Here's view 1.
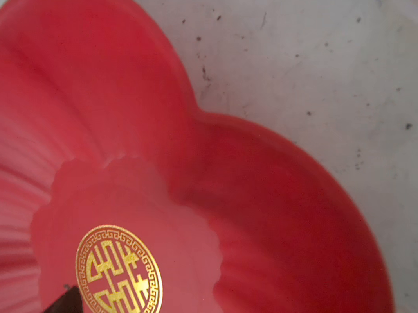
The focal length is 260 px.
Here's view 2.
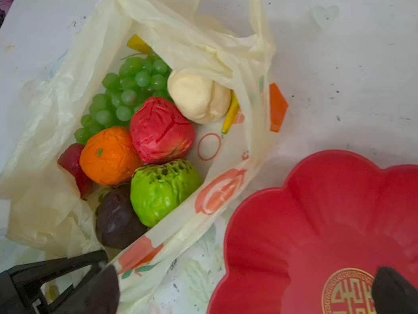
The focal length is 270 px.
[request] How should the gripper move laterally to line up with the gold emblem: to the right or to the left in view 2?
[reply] right
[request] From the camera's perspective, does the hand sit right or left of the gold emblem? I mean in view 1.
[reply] right
